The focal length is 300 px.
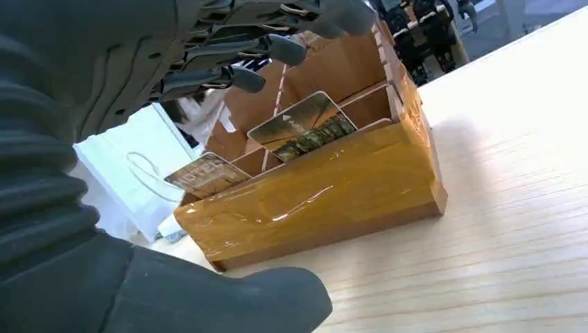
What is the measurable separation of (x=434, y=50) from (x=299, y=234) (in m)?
1.855

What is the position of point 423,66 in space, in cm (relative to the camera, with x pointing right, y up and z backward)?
(74.9, 61.3, -177.8)

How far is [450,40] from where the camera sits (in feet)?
5.458

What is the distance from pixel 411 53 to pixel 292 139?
1.838 meters

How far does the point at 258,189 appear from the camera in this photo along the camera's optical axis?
0.667 ft

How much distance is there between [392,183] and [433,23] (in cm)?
180.7

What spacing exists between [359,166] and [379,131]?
0.024 metres

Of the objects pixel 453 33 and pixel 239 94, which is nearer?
pixel 239 94

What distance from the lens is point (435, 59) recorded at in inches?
68.87

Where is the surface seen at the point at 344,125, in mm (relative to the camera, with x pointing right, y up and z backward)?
(25, 24, -167)

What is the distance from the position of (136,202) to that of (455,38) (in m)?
1.818

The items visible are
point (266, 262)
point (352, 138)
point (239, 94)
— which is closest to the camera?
point (352, 138)

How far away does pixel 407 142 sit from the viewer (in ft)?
0.526

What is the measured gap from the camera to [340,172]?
18.0cm

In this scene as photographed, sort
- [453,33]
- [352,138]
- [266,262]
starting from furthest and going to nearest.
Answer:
[453,33]
[266,262]
[352,138]

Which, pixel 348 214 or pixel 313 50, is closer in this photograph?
pixel 348 214

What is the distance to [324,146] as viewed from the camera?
0.177 meters

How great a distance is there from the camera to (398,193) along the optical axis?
0.177m

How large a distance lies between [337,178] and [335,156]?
0.015m

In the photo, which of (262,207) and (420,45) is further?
(420,45)

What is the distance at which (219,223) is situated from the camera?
232mm

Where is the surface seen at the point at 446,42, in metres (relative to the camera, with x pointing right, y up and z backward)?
(0.841, 0.713, -1.674)

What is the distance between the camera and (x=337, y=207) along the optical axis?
194 millimetres
